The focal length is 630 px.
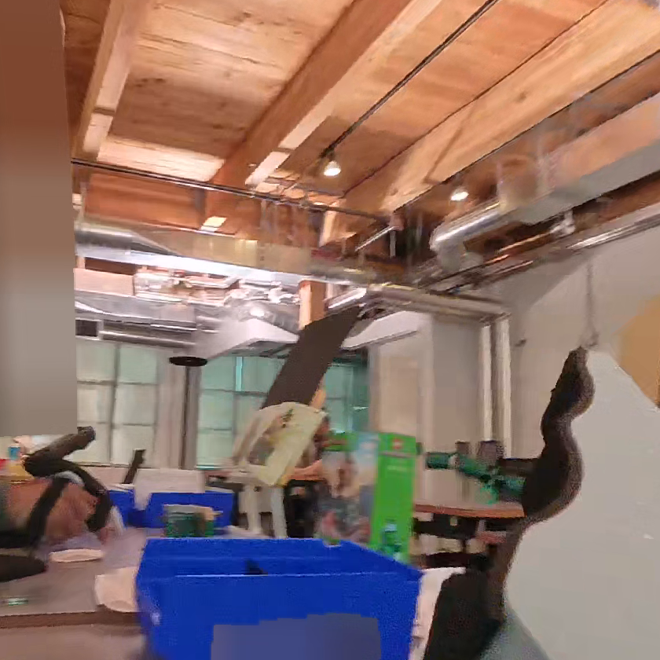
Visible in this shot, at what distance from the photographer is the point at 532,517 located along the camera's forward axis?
0.282 feet

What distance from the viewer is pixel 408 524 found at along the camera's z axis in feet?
3.898

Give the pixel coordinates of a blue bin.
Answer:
[277,599]

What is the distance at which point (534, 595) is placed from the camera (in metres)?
0.074

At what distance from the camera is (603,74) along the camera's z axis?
3928mm

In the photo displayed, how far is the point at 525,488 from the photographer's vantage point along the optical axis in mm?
96

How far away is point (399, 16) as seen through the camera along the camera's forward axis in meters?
3.309

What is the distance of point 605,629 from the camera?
72mm
